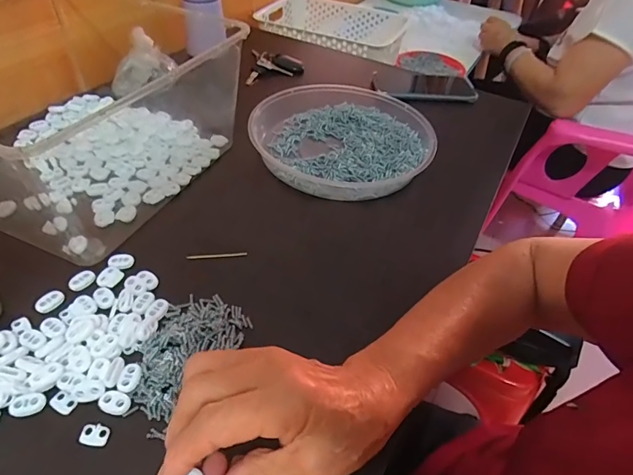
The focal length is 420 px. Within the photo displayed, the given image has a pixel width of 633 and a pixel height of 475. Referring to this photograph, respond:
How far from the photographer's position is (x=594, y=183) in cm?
105.7

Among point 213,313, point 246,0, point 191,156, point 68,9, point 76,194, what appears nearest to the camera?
point 213,313

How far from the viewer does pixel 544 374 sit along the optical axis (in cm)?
68.5

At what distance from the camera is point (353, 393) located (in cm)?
22.6

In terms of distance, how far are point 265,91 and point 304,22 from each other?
0.445m

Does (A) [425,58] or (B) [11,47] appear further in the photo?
(A) [425,58]

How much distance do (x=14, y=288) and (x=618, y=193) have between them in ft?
4.233

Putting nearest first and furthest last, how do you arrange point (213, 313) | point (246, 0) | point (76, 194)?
point (213, 313)
point (76, 194)
point (246, 0)

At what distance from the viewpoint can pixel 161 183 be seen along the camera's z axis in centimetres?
47.9

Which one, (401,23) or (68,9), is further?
(401,23)

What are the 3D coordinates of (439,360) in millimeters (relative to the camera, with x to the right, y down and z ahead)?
(79, 78, 264)

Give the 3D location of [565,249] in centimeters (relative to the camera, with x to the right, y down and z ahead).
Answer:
(19.4, 0.9, 32.4)

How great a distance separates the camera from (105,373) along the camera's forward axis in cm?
31.0

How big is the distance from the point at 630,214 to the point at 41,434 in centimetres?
135.8

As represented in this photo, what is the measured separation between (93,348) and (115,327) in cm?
2.3

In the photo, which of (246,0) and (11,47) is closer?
(11,47)

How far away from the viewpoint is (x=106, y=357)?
319mm

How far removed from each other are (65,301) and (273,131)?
334 mm

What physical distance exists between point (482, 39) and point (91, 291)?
44.08 inches

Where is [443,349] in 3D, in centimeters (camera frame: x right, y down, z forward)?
(8.3, 7.3, 26.9)

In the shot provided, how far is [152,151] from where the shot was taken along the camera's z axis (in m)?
0.519

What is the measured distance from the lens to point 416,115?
1.870ft

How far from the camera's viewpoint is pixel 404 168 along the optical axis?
513mm
